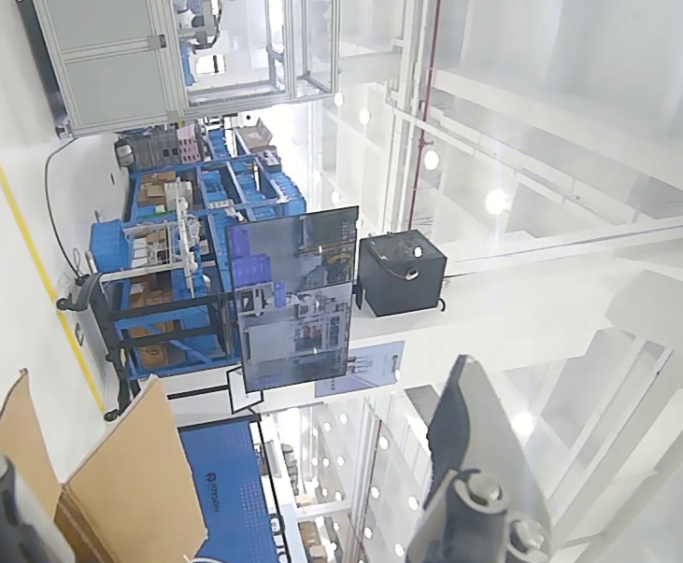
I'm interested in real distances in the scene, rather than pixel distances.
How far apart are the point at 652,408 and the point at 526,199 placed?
318.4 centimetres

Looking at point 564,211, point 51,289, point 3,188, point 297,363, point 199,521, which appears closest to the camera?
point 199,521

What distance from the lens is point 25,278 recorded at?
192.1 cm

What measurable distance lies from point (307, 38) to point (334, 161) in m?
4.933

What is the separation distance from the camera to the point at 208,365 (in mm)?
3400

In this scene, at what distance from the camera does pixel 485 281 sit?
183.21 inches

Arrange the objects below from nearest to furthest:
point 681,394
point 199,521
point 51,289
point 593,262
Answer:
1. point 199,521
2. point 51,289
3. point 593,262
4. point 681,394

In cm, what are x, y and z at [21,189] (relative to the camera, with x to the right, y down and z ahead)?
(-163.4, -50.8, 207.9)

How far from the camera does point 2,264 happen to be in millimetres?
1710

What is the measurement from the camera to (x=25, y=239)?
6.618 feet

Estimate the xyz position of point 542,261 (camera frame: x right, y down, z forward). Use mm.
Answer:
(1924, -170, 4896)

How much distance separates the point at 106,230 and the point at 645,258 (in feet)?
16.646

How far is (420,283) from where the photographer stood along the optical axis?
415.9 cm

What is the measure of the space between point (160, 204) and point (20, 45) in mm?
2492

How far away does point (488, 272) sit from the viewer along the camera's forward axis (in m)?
4.681

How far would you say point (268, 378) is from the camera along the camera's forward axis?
10.831ft

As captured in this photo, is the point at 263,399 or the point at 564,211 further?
the point at 564,211

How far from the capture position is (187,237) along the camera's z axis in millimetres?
3434

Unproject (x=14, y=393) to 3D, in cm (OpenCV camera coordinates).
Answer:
(-16.3, 5.5, 19.2)

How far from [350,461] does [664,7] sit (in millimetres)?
6843

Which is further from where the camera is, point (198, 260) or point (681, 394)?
point (681, 394)

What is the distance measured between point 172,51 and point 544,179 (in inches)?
225.48

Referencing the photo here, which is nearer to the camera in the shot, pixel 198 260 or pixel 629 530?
pixel 198 260
